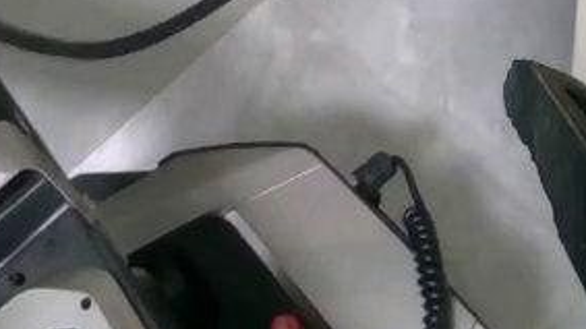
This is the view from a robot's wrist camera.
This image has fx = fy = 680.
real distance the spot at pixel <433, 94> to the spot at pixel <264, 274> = 0.351m
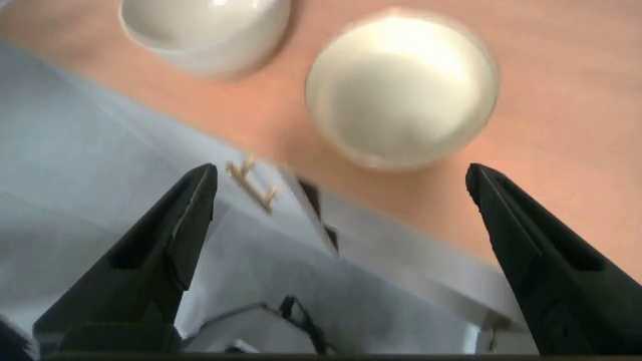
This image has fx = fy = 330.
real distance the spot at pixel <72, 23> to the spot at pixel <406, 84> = 0.415m
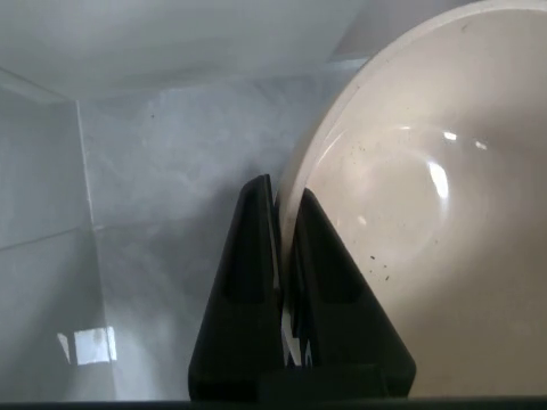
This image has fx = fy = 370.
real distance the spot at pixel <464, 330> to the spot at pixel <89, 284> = 0.594m
